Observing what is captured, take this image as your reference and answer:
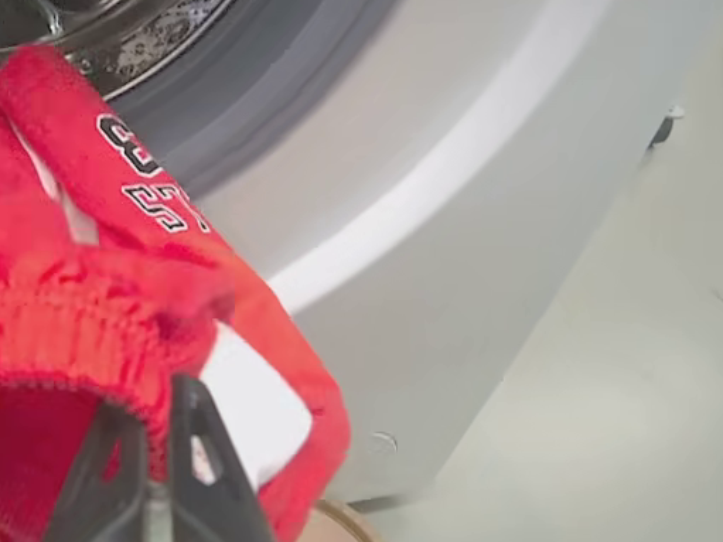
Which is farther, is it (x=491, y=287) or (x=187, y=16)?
(x=491, y=287)

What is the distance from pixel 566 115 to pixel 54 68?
20.0 centimetres

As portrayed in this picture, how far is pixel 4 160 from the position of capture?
0.219m

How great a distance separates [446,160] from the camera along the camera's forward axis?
1.018ft

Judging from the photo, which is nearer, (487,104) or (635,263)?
(487,104)

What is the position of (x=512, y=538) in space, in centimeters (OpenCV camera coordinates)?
(11.1, 20.5, 56.1)

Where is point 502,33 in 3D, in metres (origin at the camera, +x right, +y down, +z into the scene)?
(0.049, -0.086, 0.285)

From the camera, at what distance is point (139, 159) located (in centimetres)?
23.0

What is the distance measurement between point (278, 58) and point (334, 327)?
0.139 meters

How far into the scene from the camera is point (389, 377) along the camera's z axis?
40.0 centimetres

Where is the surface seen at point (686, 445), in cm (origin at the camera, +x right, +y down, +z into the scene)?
(27.0, 15.4, 68.4)

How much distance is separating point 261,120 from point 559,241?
0.571 ft

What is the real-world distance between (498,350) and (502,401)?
251 mm

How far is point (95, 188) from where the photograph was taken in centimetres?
21.8

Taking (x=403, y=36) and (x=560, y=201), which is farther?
(x=560, y=201)

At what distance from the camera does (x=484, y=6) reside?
0.902ft

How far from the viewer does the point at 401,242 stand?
319mm

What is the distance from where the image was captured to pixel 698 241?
0.931 meters

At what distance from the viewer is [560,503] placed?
59.9cm

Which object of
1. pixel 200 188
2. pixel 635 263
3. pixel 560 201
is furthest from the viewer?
pixel 635 263

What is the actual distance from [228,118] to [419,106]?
7.8 centimetres

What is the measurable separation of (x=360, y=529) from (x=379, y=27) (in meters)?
0.248

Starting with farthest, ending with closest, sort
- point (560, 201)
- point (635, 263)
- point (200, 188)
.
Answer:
point (635, 263), point (560, 201), point (200, 188)
